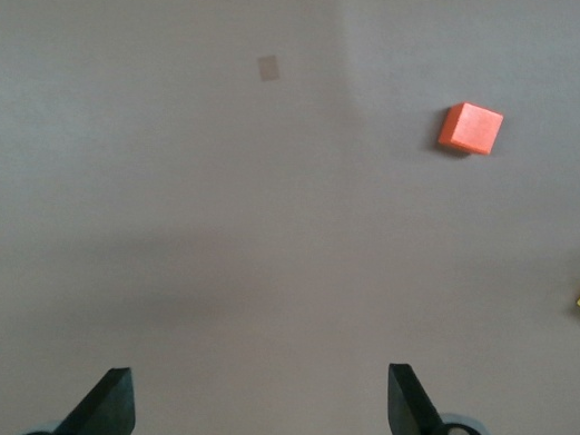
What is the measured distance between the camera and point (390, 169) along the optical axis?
55.5 cm

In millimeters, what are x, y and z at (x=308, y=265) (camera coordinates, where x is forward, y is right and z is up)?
(575, 25, -63)

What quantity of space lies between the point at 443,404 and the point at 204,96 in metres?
0.529

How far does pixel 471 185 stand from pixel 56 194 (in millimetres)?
544

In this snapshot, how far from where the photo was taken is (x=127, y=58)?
53.8 cm

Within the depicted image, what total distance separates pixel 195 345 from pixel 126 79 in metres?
0.363

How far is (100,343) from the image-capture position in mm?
594

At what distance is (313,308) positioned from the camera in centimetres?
58.4

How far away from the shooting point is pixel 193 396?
605 mm

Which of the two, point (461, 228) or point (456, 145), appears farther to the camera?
point (461, 228)

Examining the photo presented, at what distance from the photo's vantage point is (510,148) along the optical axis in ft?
1.804

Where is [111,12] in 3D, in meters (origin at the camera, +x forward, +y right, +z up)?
(0.530, -0.222, 0.256)

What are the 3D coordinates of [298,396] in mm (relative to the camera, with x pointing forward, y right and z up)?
(603, 13, -250)

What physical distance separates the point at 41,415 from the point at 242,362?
29.8 cm

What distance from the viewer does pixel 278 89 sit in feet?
1.778

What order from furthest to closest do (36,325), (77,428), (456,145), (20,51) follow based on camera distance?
(36,325), (20,51), (456,145), (77,428)

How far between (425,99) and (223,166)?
10.70 inches

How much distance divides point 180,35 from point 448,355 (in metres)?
0.550

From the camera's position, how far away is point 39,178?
562 mm

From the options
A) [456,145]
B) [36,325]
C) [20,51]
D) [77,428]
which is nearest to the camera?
[77,428]

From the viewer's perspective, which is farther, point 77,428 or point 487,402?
point 487,402

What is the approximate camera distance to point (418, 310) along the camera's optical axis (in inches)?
22.93
